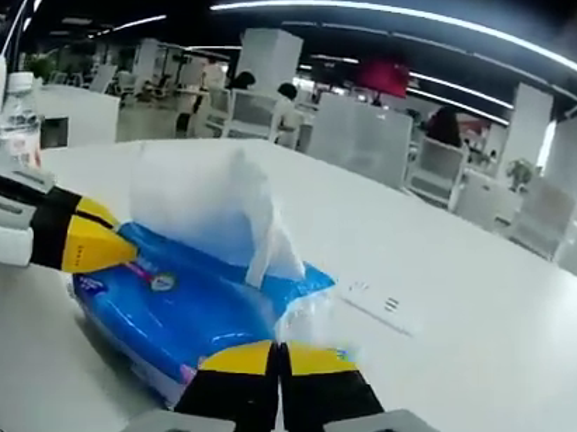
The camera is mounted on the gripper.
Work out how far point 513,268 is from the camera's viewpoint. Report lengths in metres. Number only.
0.485
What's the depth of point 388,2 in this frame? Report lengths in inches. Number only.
116.1
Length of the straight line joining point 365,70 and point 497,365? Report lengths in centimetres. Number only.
335.7
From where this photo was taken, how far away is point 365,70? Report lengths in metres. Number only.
3.001
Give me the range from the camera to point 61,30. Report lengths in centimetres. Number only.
344.1
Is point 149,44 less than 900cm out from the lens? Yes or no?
yes
